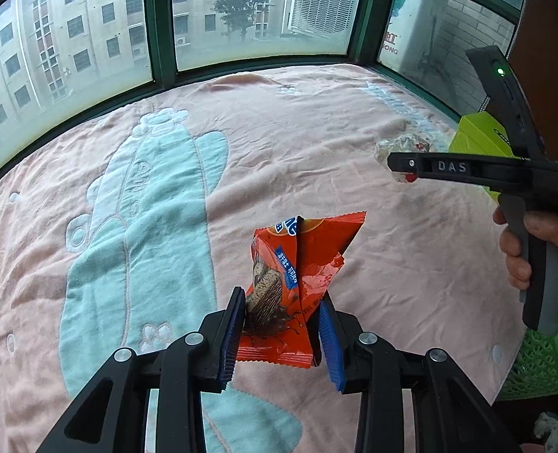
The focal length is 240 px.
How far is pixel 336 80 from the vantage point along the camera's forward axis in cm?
50.3

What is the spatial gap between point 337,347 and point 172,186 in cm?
25.2

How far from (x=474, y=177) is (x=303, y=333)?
0.140m

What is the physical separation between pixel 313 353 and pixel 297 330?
0.014 m

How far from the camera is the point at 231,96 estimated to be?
15.78 inches

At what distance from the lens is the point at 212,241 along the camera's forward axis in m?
0.225

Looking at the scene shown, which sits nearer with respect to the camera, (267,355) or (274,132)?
(267,355)

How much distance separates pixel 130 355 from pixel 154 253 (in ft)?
0.545

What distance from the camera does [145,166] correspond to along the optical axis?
0.922ft

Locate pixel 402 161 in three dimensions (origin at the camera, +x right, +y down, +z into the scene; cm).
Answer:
(11.2, -6.0, 19.4)

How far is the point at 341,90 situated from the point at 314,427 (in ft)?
1.898

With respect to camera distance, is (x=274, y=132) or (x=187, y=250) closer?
(x=187, y=250)

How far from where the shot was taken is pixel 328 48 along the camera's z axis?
60.6cm

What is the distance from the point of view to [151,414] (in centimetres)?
12.8

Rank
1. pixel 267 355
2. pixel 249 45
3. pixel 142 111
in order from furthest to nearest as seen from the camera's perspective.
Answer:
1. pixel 249 45
2. pixel 142 111
3. pixel 267 355

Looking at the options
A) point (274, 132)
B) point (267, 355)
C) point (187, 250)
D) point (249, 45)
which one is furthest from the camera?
point (249, 45)

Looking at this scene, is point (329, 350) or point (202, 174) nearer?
point (329, 350)

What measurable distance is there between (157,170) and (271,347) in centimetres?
26.4

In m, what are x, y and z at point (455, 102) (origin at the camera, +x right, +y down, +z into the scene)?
(0.866, -0.616, 0.834)

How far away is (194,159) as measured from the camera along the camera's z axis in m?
0.291

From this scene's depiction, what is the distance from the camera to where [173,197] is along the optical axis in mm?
252

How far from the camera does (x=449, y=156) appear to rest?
4.91 inches

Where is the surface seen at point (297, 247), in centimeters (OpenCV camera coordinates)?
(0.8, 0.9, 10.7)
